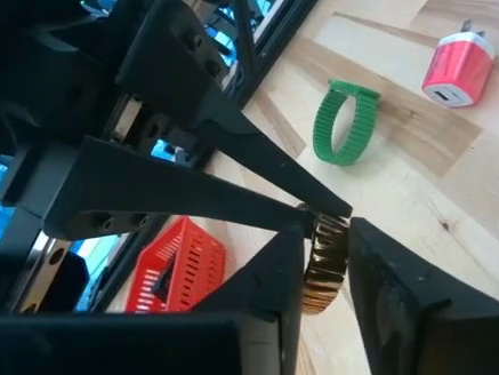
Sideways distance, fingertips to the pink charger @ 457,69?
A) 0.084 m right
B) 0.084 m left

A)

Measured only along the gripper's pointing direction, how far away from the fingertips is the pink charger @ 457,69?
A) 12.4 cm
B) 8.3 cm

A)

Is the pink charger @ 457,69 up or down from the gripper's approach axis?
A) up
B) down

A)

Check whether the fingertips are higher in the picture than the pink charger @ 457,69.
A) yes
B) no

B)

